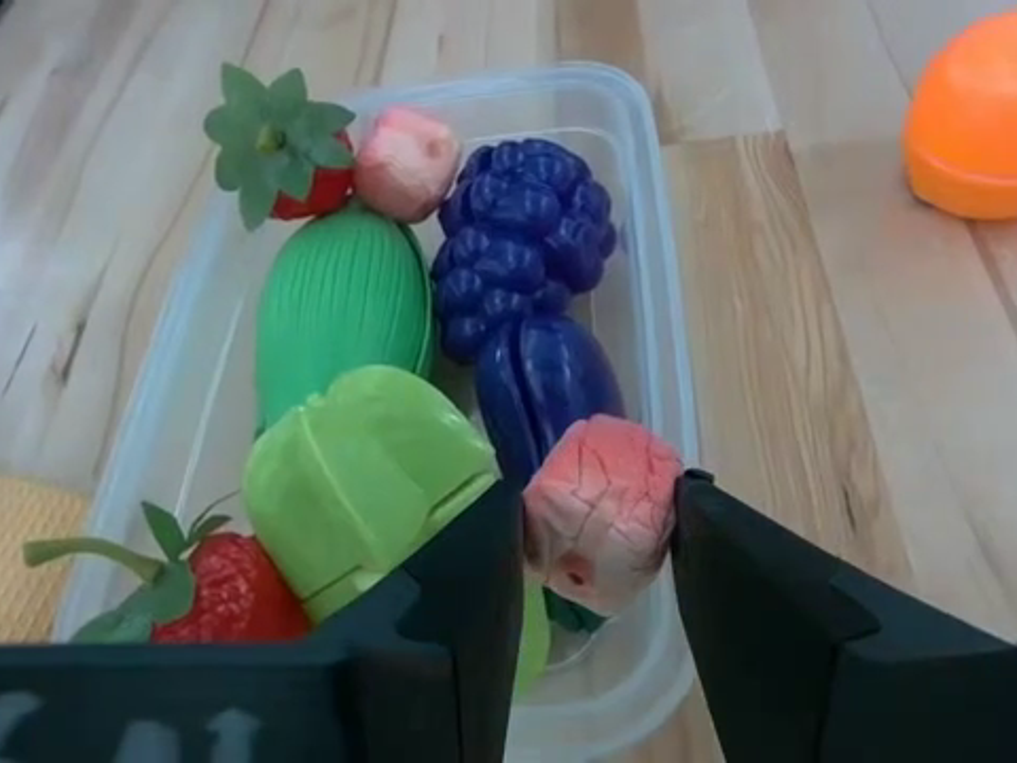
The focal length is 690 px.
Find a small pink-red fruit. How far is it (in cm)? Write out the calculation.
Pixel: (598, 511)
Edges: (560, 594), (643, 427)
Size in pixels = √((643 - 560)² + (594 - 427)²) = 186 px
Actual size ≈ 2.9 cm
Distance = focal length × actual size / size in pixels = 690 × 2.9 / 186 = 10.8 cm
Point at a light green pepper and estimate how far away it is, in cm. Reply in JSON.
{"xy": [365, 480], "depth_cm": 12.7}
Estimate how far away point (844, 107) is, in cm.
23.9
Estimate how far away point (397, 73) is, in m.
0.30
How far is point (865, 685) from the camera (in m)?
0.05
